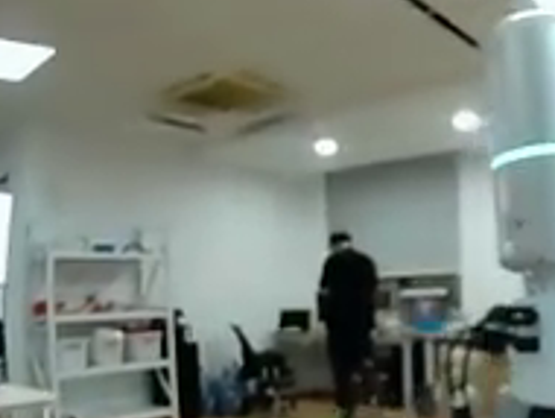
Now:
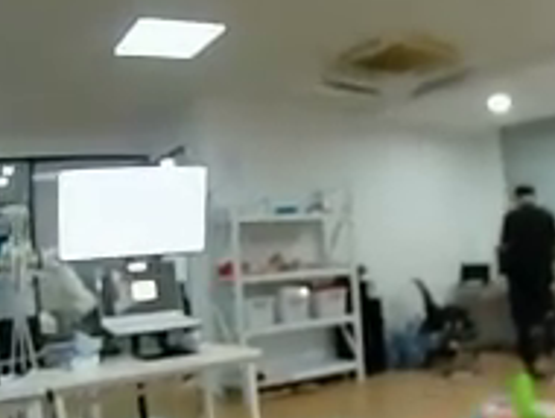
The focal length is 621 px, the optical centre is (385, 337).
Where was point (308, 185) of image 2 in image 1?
[127, 223]
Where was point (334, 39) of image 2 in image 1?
[163, 71]
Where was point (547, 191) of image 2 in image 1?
[366, 238]
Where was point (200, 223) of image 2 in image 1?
[2, 256]
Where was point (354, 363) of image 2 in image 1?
[169, 410]
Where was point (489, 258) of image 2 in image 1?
[308, 304]
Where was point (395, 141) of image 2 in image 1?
[219, 182]
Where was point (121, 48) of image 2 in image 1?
out of view
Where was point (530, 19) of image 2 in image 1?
[363, 59]
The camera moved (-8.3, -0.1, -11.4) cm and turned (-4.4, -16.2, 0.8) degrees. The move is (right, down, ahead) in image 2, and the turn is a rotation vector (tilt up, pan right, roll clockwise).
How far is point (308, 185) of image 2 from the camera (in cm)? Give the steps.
Match in image 1: (127, 223)
Lens distortion: too large to triangulate
Estimated depth ≈ 546.3 cm
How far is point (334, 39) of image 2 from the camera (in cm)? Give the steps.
Match in image 1: (163, 71)
Lens distortion: too large to triangulate
Estimated depth ≈ 391.6 cm
